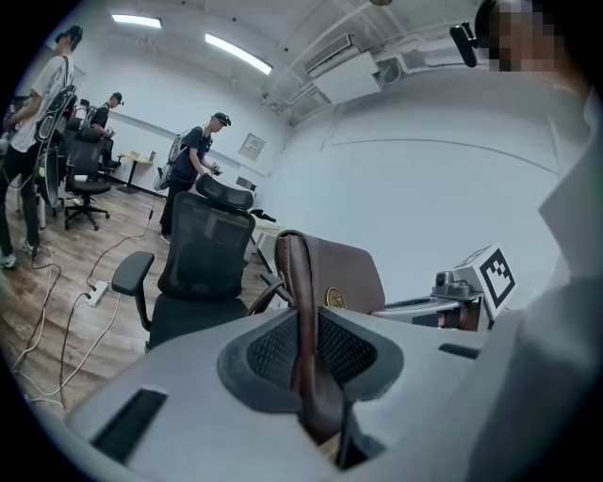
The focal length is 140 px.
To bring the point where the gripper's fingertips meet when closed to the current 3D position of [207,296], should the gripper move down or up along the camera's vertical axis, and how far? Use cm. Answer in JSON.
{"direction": "down", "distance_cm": 27.4}

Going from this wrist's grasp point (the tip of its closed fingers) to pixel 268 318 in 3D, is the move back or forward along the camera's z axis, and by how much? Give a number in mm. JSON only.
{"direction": "back", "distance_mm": 27}

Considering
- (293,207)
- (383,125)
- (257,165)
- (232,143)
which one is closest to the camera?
(383,125)

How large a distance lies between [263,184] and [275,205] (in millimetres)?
1208

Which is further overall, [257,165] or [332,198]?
[257,165]

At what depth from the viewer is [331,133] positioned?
1.920m

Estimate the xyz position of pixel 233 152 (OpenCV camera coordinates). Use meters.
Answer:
(-1.591, -1.976, 2.738)

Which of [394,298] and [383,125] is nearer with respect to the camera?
[394,298]

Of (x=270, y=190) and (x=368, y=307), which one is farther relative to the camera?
(x=270, y=190)

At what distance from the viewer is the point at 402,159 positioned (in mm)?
1043

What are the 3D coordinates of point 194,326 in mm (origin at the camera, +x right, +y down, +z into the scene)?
(-478, 385, 476)

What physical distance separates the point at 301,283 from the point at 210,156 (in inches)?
144.26

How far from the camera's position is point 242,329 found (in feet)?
0.217

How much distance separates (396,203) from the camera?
40.67 inches

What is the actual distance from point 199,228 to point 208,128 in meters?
1.453

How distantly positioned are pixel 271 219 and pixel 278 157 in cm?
238.4

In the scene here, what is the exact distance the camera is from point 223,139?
251.3cm

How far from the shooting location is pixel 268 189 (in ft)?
9.844

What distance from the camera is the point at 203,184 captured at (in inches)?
25.82

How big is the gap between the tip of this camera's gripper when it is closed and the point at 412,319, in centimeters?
10.5

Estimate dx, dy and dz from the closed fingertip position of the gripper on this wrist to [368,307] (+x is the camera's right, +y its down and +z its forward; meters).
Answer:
(0.072, 0.030, 0.044)

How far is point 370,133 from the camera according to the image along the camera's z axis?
1371 mm

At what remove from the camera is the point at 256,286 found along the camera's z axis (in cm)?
164.9

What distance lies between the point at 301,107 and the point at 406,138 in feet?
8.099

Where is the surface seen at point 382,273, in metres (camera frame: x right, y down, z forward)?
(0.605, 0.264, 0.984)

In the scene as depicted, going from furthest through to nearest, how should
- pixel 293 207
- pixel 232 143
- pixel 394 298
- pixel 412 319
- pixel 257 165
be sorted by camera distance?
pixel 257 165 → pixel 232 143 → pixel 293 207 → pixel 394 298 → pixel 412 319

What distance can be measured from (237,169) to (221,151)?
0.564 metres
